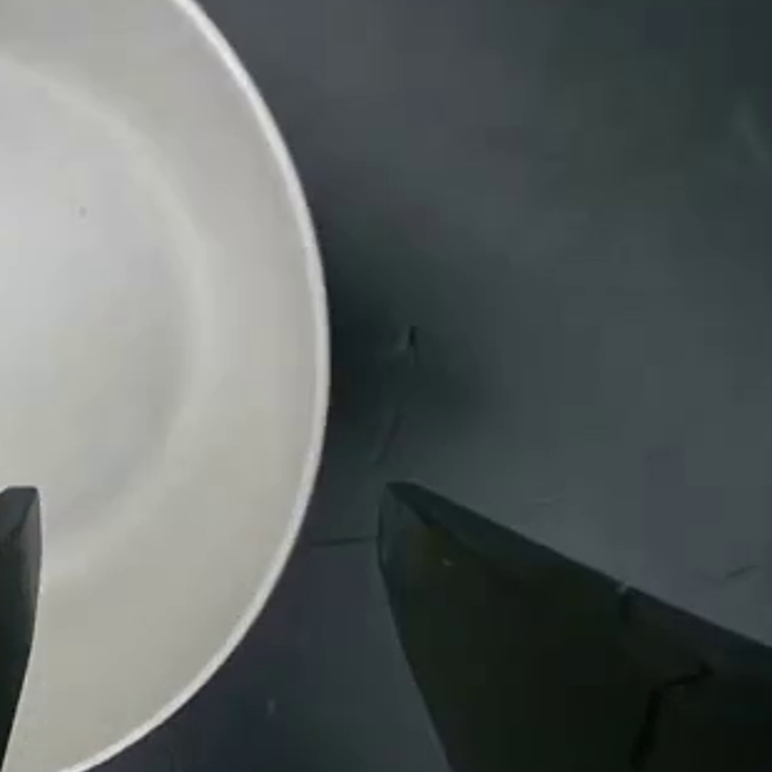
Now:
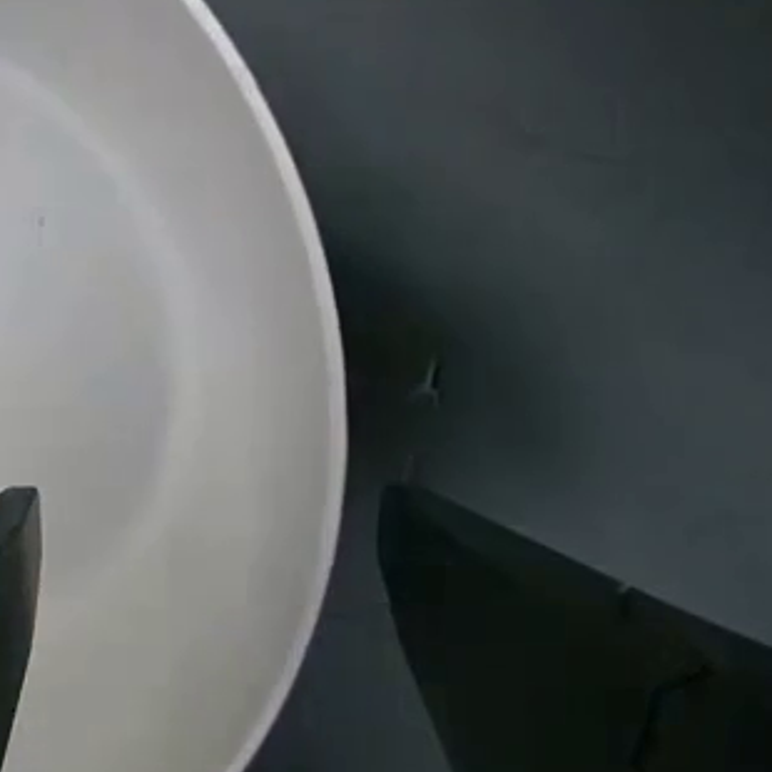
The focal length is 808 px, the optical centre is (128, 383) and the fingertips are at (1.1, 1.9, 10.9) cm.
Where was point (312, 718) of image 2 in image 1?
[300, 640]
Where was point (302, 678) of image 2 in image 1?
[273, 604]
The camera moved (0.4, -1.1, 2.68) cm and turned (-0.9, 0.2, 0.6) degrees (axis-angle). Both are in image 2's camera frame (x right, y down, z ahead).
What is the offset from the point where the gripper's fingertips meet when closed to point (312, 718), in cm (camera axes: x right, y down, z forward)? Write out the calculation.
Match in image 1: (300, 640)
Lens distortion: small
With the camera's turn undone = (300, 640) rotated by (0.9, -0.2, -0.6) degrees = (299, 624)
Parallax in y = 624 - 718 = -94 px
Pixels from centre = 624 - 383 = 241 px
Depth = (focal length * move down - pixels from centre * move ahead) / parallax = (808 * (-1.1) - 241 * 2.68) / (-94) = (-888.8 - 645.88) / (-94) = -1534.68 / (-94) = 16.3 cm
Right of the camera = (x - centre x) * depth / focal length = (312 - 128) * 16.3 / 808 = 3.7 cm
Down from the camera = (y - centre y) * depth / focal length = (718 - 383) * 16.3 / 808 = 6.8 cm
From the fingertips = (right, down, depth) - fingertips = (3.7, 6.8, 16.3) - (1.1, 1.9, 10.9) = (2.6, 4.9, 5.4) cm
If I closed now, would that point be between the fingertips? no
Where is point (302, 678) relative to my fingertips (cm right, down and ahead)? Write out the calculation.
Match in image 1: (273, 604)
Lens distortion: small
With the camera's turn undone = (273, 604) rotated by (0.9, -0.2, -0.6) degrees = (272, 589)
Parallax in y = 589 - 678 = -89 px
Pixels from centre = 589 - 383 = 206 px
Depth = (focal length * move down - pixels from centre * move ahead) / parallax = (808 * (-1.1) - 206 * 2.68) / (-89) = (-888.8 - 552.08) / (-89) = -1440.88 / (-89) = 16.2 cm
Right of the camera = (x - centre x) * depth / focal length = (302 - 128) * 16.2 / 808 = 3.5 cm
Down from the camera = (y - centre y) * depth / focal length = (678 - 383) * 16.2 / 808 = 5.9 cm
From the fingertips = (right, down, depth) - fingertips = (3.5, 5.9, 16.2) - (1.1, 1.9, 10.9) = (2.4, 4.0, 5.3) cm
If I closed now, would that point be between the fingertips? no
